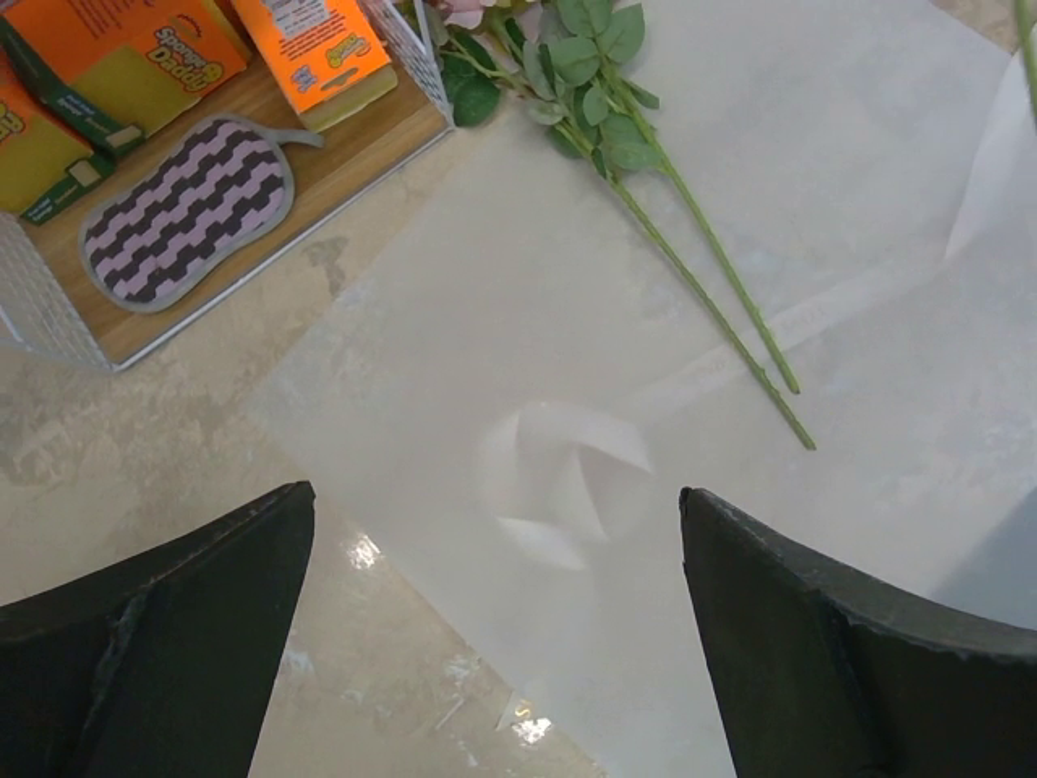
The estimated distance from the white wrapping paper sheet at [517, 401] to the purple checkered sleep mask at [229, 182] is 25 cm.
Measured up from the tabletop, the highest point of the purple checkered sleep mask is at 3 cm.
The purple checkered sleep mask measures 8 cm across.
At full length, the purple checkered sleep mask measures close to 17 cm.
